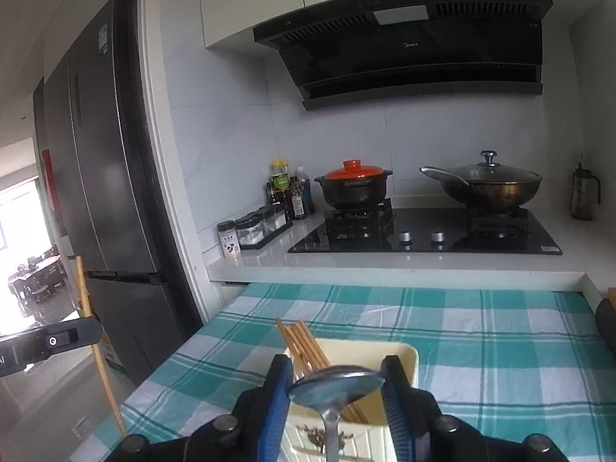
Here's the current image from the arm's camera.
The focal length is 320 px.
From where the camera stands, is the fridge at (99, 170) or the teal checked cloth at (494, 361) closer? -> Closer: the teal checked cloth
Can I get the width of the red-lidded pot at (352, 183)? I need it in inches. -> 8 inches
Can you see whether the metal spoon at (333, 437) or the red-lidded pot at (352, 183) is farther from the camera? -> The red-lidded pot sits farther back.
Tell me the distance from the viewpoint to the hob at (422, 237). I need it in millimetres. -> Maybe 863 millimetres.
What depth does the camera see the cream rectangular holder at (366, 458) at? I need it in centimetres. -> I'd say 29 centimetres.
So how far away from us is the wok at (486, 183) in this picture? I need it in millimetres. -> 707 millimetres from the camera.
